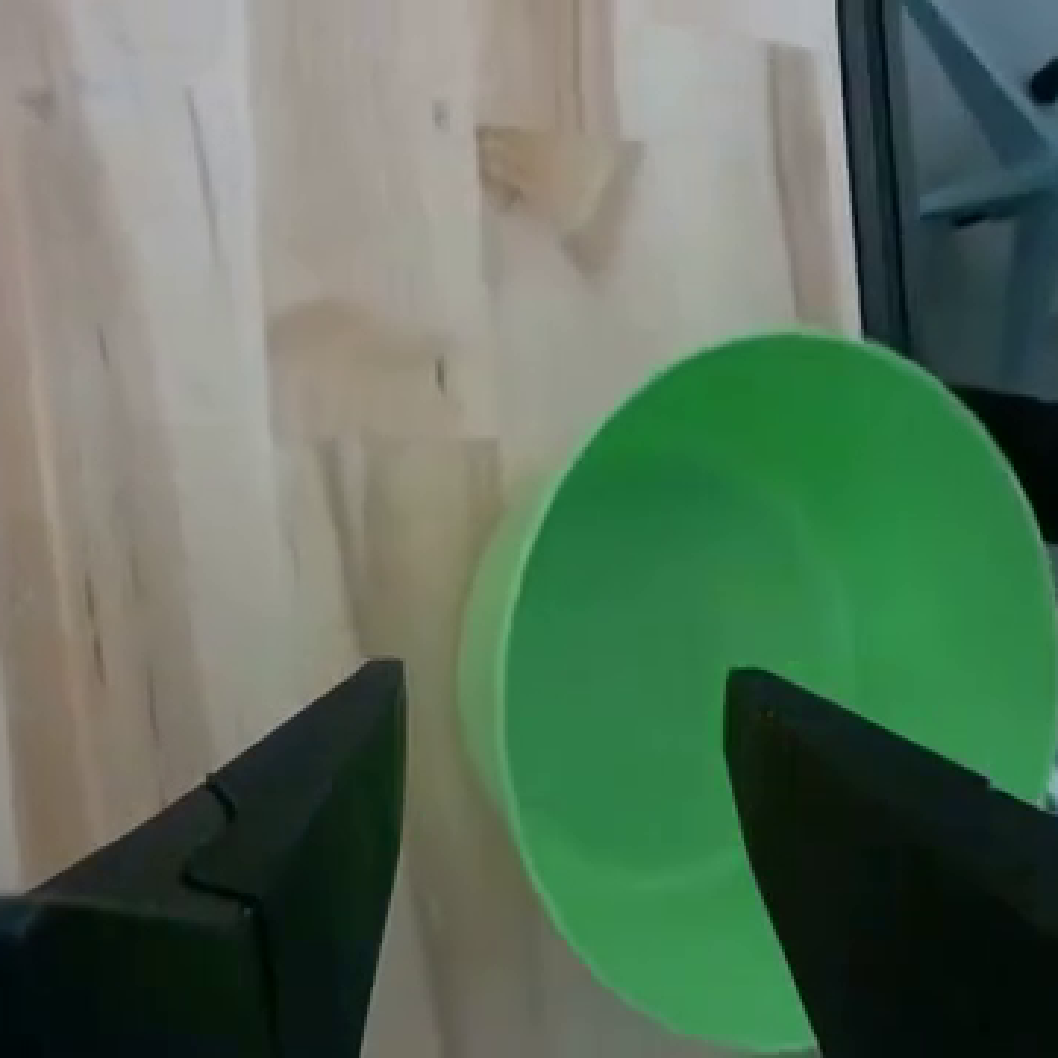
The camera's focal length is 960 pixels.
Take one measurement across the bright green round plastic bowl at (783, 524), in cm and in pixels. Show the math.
True span ~ 12.5 cm
Opposite edges: (544, 904), (982, 432)
Span in the image = sqrt((982 - 544)**2 + (904 - 432)**2) = 644 px
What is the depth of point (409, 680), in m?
0.190
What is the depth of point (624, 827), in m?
0.201
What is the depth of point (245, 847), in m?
0.065
